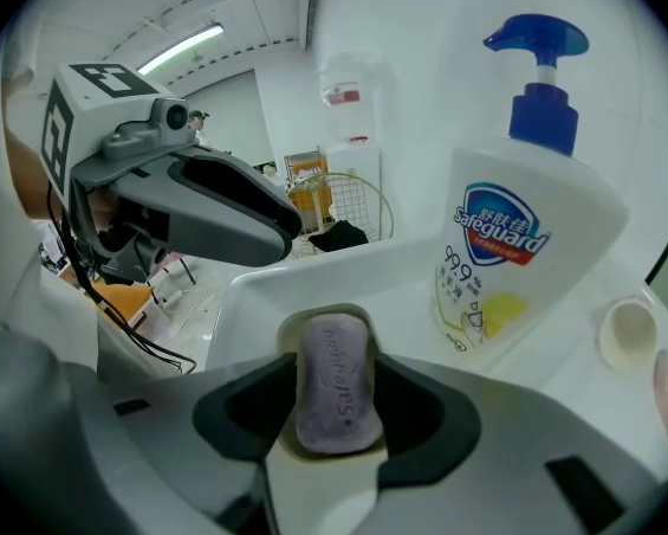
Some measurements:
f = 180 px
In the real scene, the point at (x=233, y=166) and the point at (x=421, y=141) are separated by 67.7 centimeters, point to point.
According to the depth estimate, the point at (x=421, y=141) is 52.1 centimeters from the camera.
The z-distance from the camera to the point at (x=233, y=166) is 10.8 centimeters.
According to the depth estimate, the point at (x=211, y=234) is 7.6 centimeters from the camera.
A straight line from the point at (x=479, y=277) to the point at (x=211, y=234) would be 13.1 centimeters long.
